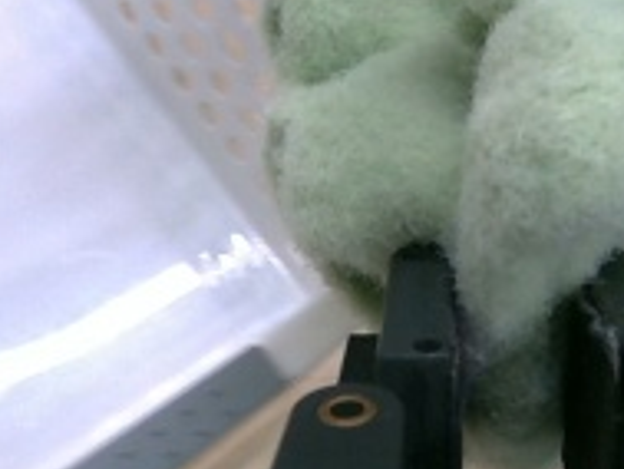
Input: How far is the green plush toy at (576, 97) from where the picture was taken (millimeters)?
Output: About 65 millimeters.
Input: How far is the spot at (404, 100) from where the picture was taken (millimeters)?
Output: About 86 millimeters.
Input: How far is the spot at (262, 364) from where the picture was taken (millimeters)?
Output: About 219 millimeters.
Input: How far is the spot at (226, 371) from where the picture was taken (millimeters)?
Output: About 216 millimeters.
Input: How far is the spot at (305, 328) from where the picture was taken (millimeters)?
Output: About 229 millimeters.
